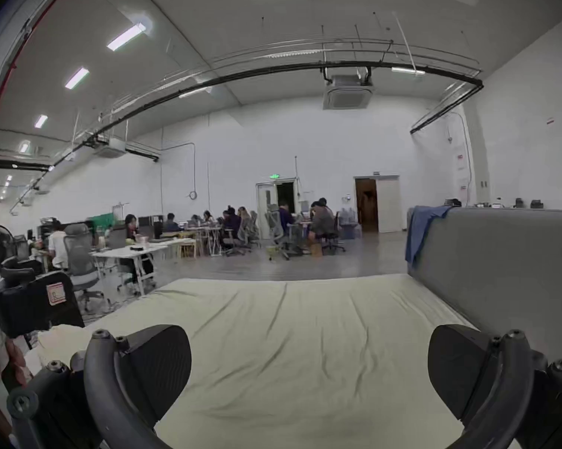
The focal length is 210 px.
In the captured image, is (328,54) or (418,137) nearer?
(328,54)

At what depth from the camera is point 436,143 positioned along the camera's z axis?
6340 millimetres

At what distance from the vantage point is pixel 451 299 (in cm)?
77.1

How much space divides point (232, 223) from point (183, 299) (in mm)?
4078

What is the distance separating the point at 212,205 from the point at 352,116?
20.874 ft

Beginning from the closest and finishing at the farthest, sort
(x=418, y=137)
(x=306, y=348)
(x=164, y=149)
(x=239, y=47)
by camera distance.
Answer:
1. (x=306, y=348)
2. (x=239, y=47)
3. (x=418, y=137)
4. (x=164, y=149)

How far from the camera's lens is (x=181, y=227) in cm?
598.5

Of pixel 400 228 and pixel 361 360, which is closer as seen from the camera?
pixel 361 360

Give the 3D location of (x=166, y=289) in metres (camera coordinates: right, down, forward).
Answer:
(-0.930, 0.516, 1.507)

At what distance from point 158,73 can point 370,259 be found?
24.264 feet

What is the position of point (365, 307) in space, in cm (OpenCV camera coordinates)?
(44.5, 45.3, 102.3)

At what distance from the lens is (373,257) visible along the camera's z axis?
13.207 ft

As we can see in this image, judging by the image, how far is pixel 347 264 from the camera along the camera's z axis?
12.220 feet

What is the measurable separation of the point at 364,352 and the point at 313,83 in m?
7.763

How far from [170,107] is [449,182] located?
444.33 inches

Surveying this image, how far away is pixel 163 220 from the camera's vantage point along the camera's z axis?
8505 millimetres

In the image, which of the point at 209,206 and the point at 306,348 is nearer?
the point at 306,348

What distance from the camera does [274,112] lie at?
742.8 centimetres

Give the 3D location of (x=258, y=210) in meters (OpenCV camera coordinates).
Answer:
(-0.846, -0.534, 7.802)

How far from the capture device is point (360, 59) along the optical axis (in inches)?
173.10

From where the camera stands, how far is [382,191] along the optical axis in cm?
694.7

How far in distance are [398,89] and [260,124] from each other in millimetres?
5475

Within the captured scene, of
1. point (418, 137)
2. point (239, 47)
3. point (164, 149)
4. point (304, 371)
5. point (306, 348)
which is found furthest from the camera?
point (164, 149)
